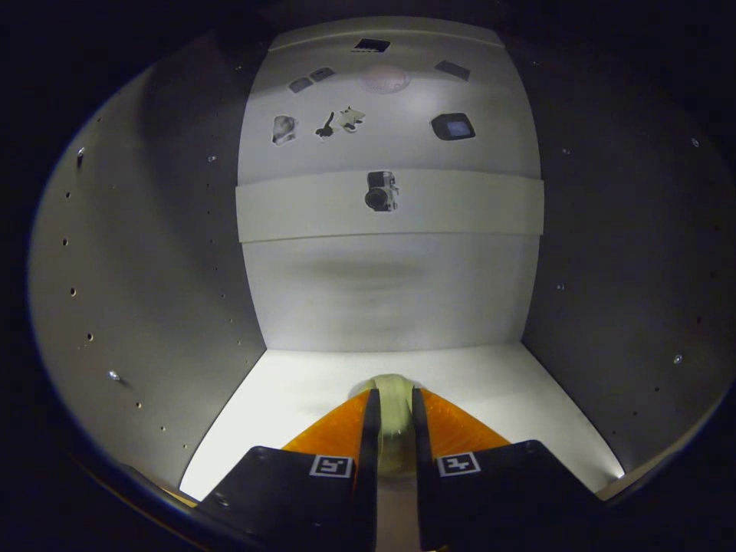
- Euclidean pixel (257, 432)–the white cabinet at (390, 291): 8 inches
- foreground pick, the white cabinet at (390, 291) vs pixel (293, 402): Pixel (293, 402)
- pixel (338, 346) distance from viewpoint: 11 inches
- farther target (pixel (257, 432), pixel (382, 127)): Pixel (382, 127)
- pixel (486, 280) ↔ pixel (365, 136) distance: 9 inches
